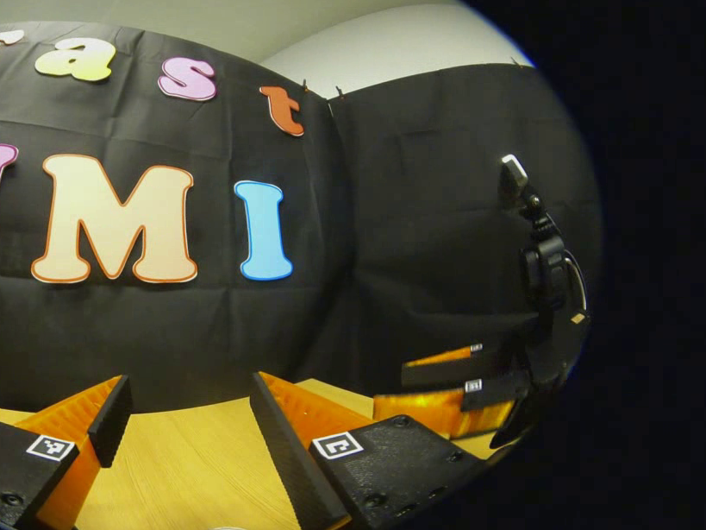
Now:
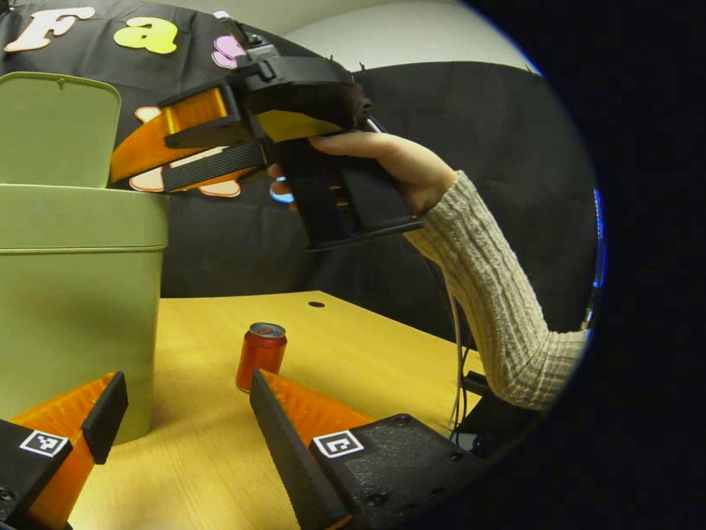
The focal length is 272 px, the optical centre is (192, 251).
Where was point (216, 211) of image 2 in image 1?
[164, 304]
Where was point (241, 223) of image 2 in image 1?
[202, 317]
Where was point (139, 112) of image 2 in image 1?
[49, 162]
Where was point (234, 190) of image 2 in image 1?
[187, 271]
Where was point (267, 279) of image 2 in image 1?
[243, 382]
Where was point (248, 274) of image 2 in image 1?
[216, 380]
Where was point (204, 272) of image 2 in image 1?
[152, 386]
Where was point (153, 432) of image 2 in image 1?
out of view
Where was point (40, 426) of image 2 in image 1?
on the gripper
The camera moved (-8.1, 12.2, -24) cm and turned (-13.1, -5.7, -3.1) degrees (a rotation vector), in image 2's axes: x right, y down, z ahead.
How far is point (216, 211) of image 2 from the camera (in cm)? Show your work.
Same point in image 1: (164, 304)
Lens distortion: too large to triangulate
Estimated depth ≈ 79.1 cm
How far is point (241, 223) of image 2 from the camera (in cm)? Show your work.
Same point in image 1: (202, 317)
Lens distortion: too large to triangulate
Estimated depth ≈ 82.1 cm
